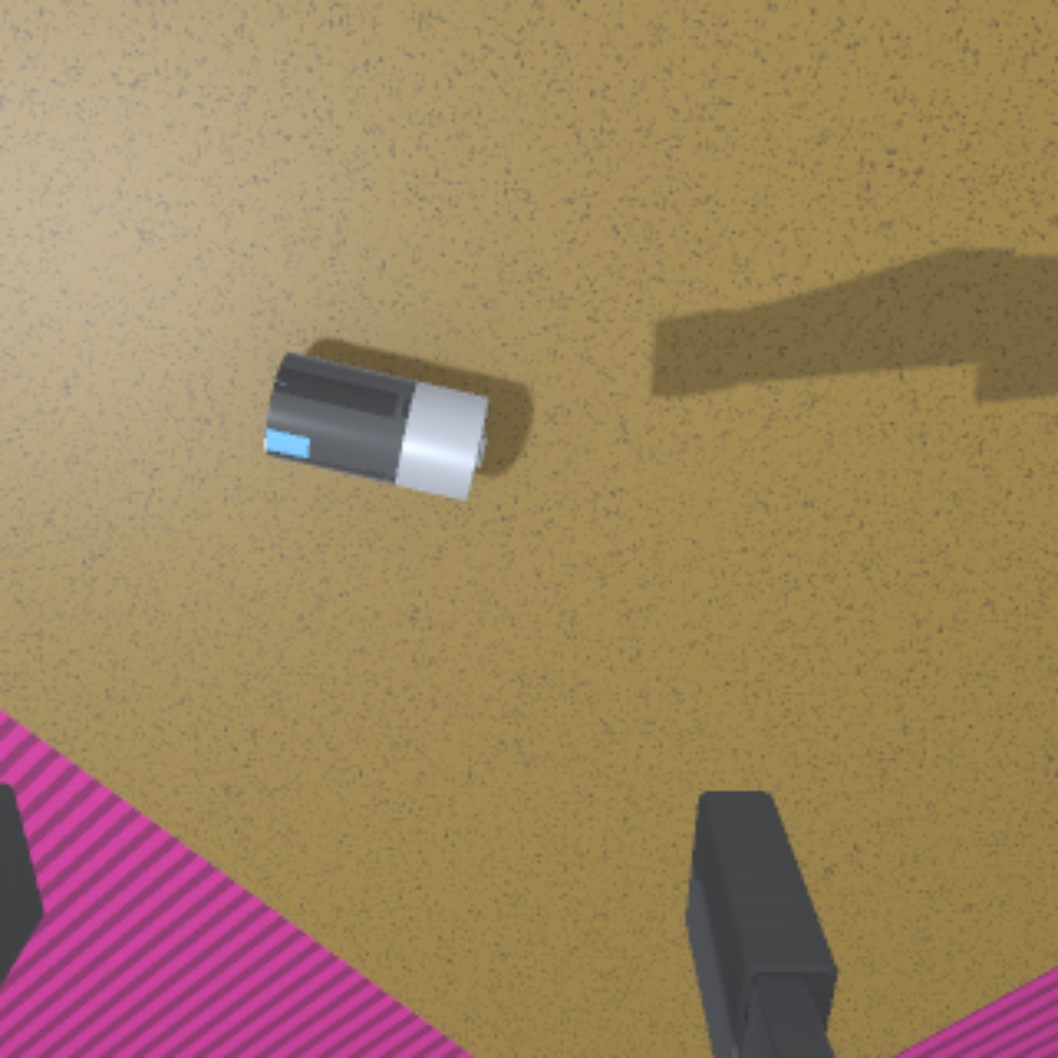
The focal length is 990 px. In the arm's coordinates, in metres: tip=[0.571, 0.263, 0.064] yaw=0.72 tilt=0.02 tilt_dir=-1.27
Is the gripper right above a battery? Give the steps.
Battery: pixel (377, 426)
Where the gripper would land: (455, 437)
Error right in the picture ≈ -0.018 m
Error up in the picture ≈ 0.002 m
Picture right, in the arm's axes = (cos(yaw), sin(yaw)) = (cos(0.72), sin(0.72)) = (0.752, 0.659)
Picture up, in the arm's axes = (-sin(yaw), cos(yaw)) = (-0.659, 0.752)
Move = error right * picture right + error up * picture up = -0.018 * (0.752, 0.659) + 0.002 * (-0.659, 0.752) = (-0.015, -0.010) m
Target = tip + move = (0.571, 0.263) + (-0.015, -0.010) = (0.556, 0.253) m
Distance to move = sqrt((-0.015)^2 + (-0.010)^2) = 0.018 m
Lined up (within 0.02 m)? 0.018 < 0.02, so yes
